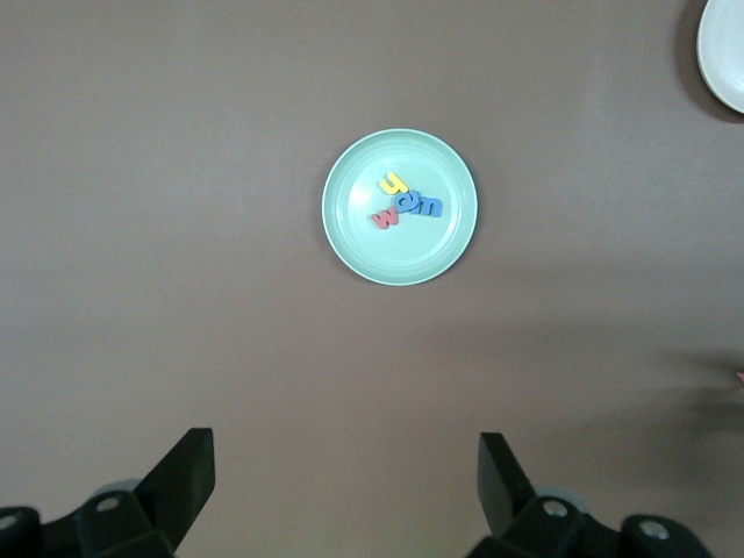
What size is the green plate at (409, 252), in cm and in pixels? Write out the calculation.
Physical size ≈ 20.0 cm
Edge pixels: (399, 129), (399, 285)
Size in the image = 285 - 129 = 156 px
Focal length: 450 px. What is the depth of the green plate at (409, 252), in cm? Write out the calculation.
Distance from the camera = focal length * physical size / size in the image = 450 * 20.0 / 156 = 57.7 cm
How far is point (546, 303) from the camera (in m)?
0.62
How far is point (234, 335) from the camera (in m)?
0.64
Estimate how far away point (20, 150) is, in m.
0.61
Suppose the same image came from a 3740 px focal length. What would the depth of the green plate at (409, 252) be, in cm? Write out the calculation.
Distance from the camera = focal length * physical size / size in the image = 3740 * 20.0 / 156 = 479.5 cm
